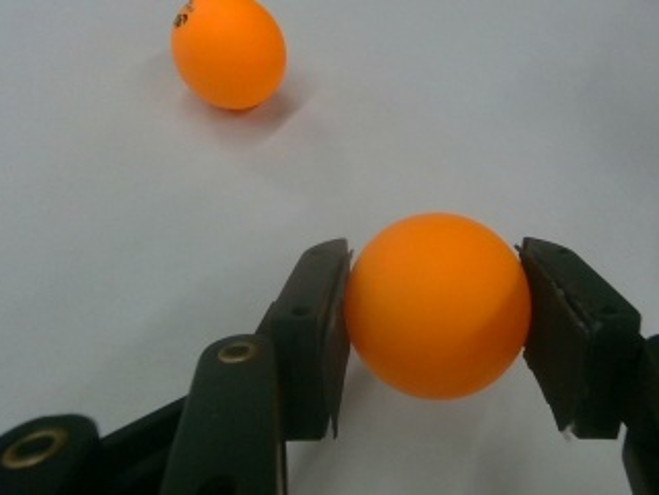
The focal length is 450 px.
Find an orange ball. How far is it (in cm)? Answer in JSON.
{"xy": [225, 36], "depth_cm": 14.9}
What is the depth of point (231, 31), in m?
0.149
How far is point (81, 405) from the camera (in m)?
0.115
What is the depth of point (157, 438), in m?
0.063
